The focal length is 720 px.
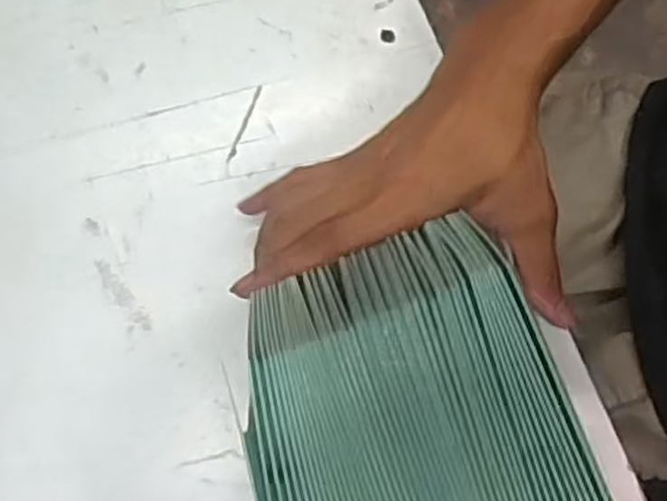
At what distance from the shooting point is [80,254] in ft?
1.383

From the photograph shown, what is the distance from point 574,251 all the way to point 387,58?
174mm

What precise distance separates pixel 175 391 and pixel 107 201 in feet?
0.396

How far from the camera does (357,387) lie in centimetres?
30.1

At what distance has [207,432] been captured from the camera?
395 millimetres

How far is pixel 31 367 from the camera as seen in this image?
40.7 centimetres

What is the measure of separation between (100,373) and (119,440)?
0.129 feet

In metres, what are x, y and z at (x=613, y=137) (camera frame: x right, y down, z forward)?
(0.181, -0.073, 0.472)

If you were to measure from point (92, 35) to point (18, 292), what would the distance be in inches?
6.58

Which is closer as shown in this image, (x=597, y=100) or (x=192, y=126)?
(x=192, y=126)

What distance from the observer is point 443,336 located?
0.306 metres

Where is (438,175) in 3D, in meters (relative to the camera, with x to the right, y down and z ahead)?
(0.048, -0.034, 0.329)

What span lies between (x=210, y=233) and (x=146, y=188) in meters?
0.047

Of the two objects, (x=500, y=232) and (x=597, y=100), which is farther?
(x=597, y=100)

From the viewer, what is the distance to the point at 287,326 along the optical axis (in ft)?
0.999

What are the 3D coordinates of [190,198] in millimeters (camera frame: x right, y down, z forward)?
(-85, -31, 431)

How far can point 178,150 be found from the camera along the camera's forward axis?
436 mm

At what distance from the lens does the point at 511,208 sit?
33.6 cm

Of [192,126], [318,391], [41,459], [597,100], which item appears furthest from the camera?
[597,100]

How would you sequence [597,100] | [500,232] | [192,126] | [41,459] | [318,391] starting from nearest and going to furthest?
[318,391], [500,232], [41,459], [192,126], [597,100]

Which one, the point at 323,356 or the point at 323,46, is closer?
the point at 323,356

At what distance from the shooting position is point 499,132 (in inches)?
13.22
